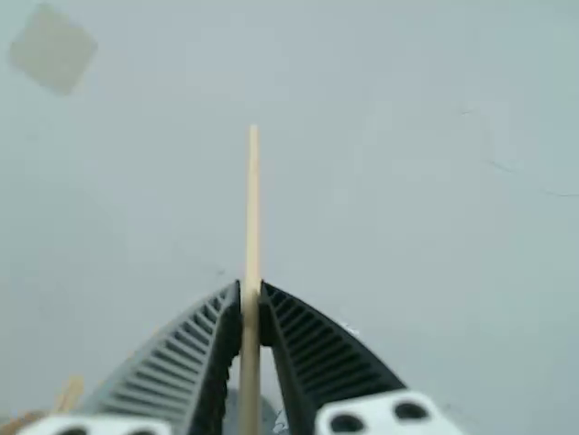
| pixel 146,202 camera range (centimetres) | 47.9 |
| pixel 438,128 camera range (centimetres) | 55.0 |
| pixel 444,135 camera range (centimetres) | 55.4 |
